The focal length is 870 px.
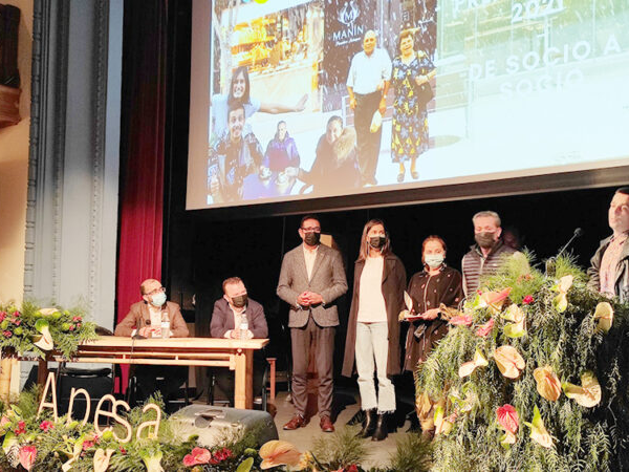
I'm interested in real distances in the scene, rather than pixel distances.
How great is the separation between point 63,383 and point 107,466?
2.53 metres

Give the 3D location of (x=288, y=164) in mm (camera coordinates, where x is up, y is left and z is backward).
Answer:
(521, 186, -6302)

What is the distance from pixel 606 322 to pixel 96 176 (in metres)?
4.61

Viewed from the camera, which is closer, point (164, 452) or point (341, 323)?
point (164, 452)

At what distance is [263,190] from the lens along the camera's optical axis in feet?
21.1

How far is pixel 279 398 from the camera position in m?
7.26

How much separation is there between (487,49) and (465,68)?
19 centimetres

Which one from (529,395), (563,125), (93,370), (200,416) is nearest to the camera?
(529,395)

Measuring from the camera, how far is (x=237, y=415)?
3.34m

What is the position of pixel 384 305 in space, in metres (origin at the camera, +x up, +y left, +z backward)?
(-0.43, -0.43, -5.43)

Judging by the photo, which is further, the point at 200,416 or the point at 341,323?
the point at 341,323

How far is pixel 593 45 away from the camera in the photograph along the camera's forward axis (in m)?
4.71

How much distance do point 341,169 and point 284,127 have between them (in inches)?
24.9

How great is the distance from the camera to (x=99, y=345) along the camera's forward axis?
4.77 metres

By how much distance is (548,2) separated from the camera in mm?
4920

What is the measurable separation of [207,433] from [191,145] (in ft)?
13.3

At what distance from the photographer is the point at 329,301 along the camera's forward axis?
5.61m

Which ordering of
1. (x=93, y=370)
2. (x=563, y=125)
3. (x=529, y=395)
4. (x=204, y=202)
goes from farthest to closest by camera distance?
(x=204, y=202), (x=93, y=370), (x=563, y=125), (x=529, y=395)

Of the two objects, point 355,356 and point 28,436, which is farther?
point 355,356

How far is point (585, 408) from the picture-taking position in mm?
2791

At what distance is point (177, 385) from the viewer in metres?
6.09

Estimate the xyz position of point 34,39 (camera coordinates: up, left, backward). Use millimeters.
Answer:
(1503, 2144, -6603)

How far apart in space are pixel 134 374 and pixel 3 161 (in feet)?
7.71
